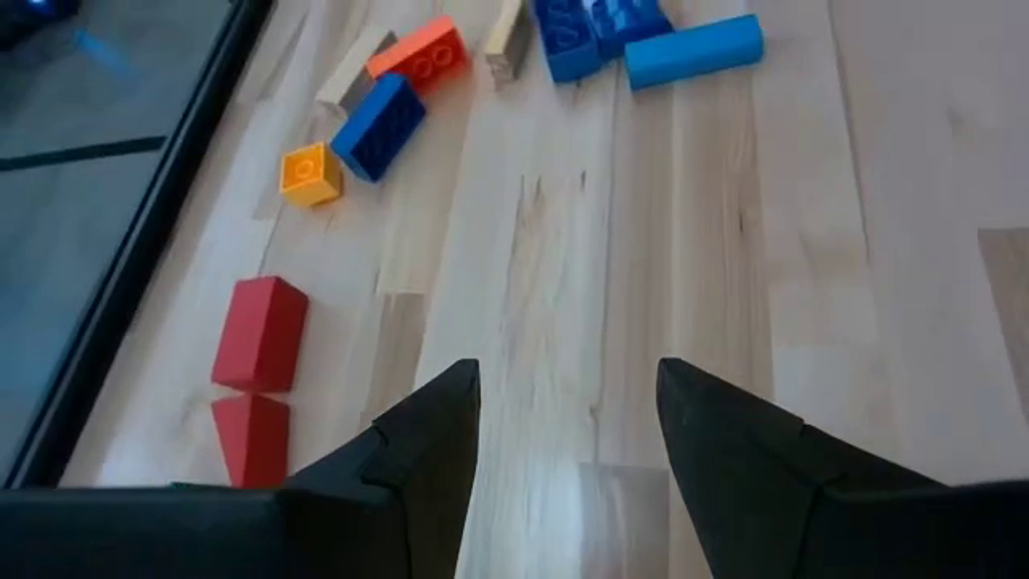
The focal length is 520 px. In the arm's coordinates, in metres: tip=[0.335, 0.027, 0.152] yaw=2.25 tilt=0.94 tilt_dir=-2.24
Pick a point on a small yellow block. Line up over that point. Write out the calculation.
Small yellow block: at (312, 176)
Going straight down, the gripper lands at: (638, 505)
Offset right in the picture ≈ -0.182 m
Offset up in the picture ≈ 0.203 m
Picture right, in the arm's axes = (cos(yaw), sin(yaw)) = (cos(2.25), sin(2.25)) = (-0.628, 0.778)
Picture up, in the arm's axes = (-sin(yaw), cos(yaw)) = (-0.778, -0.628)
Move = offset right × picture right + offset up × picture up = -0.182 × (-0.628, 0.778) + 0.203 × (-0.778, -0.628) = (-0.044, -0.269) m
Goal = tip + move = (0.335, 0.027) + (-0.044, -0.269) = (0.291, -0.242) m
Distance to move = √((-0.044)² + (-0.269)²) = 0.273 m
Already lined up (within 0.02 m)? 0.273 ≥ 0.02, so no
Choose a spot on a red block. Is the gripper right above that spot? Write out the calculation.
Red block: at (262, 332)
Going straight down, the gripper lands at: (638, 505)
Offset right in the picture ≈ -0.187 m
Offset up in the picture ≈ 0.091 m
Picture right, in the arm's axes = (cos(yaw), sin(yaw)) = (cos(2.25), sin(2.25)) = (-0.628, 0.778)
Picture up, in the arm's axes = (-sin(yaw), cos(yaw)) = (-0.778, -0.628)
Move = offset right × picture right + offset up × picture up = -0.187 × (-0.628, 0.778) + 0.091 × (-0.778, -0.628) = (0.047, -0.203) m
Goal = tip + move = (0.335, 0.027) + (0.047, -0.203) = (0.382, -0.176) m
Distance to move = √(0.047² + (-0.203)²) = 0.208 m
Lined up (within 0.02 m)? 0.208 ≥ 0.02, so no
